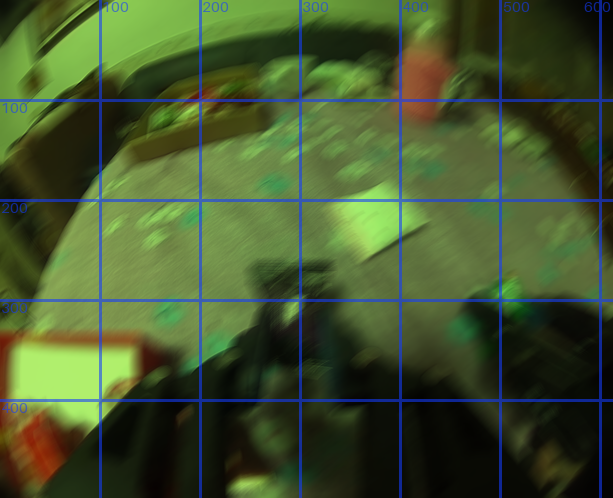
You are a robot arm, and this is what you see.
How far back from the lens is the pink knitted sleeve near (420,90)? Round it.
around 26 cm
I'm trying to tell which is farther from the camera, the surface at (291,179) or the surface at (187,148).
the surface at (187,148)
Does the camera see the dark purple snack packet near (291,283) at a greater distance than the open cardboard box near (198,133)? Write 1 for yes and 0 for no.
0
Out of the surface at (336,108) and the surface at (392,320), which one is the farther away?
the surface at (336,108)
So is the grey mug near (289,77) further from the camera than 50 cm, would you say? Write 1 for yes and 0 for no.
0
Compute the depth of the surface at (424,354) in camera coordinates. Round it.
around 12 cm
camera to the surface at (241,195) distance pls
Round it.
around 21 cm
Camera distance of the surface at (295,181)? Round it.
around 22 cm
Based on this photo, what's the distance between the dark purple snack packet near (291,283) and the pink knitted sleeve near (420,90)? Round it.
around 33 cm
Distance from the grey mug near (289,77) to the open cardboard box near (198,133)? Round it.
around 19 cm
